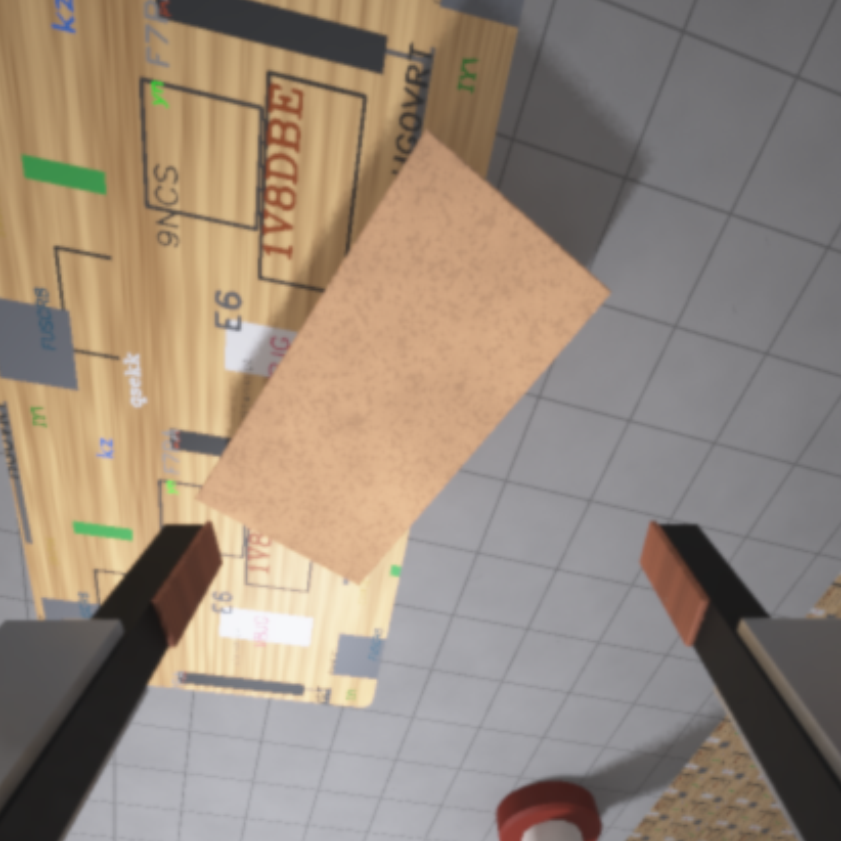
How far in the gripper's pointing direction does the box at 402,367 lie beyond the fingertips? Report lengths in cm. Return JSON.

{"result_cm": 11.1}

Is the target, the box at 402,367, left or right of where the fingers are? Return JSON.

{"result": "left"}

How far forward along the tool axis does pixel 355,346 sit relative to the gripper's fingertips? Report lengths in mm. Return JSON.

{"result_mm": 111}

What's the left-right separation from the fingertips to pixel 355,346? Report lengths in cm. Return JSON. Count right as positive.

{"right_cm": -3.2}

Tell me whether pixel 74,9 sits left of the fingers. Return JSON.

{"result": true}

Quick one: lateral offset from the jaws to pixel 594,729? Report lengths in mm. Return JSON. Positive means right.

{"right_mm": 129}

